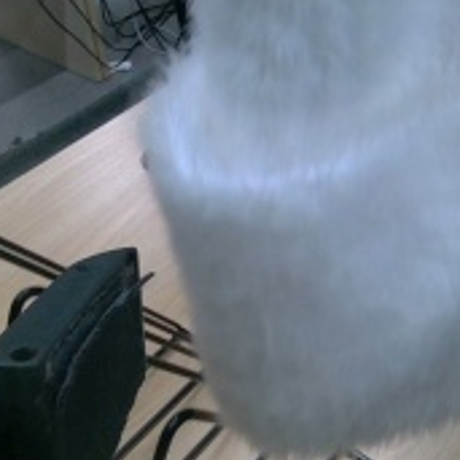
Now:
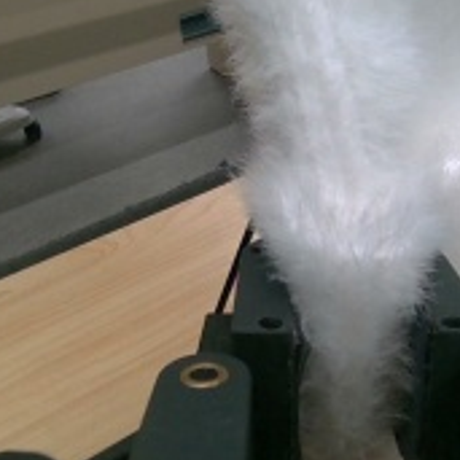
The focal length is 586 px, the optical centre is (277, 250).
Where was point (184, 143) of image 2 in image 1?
out of view
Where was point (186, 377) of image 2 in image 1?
on the gripper
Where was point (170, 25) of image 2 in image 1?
out of view
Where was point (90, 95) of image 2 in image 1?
out of view
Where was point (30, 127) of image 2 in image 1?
out of view
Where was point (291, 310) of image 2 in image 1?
on the gripper
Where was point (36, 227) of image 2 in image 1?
out of view
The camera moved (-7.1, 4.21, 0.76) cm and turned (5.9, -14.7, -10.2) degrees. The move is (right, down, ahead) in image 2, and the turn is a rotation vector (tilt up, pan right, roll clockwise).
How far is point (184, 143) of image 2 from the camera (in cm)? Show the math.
Same point in image 1: out of view, so can't triangulate
Depth by eye ≈ 173.1 cm
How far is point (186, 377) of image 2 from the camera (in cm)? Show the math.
Same point in image 1: it moves with the camera, so can't triangulate
Depth by eye ≈ 7.1 cm
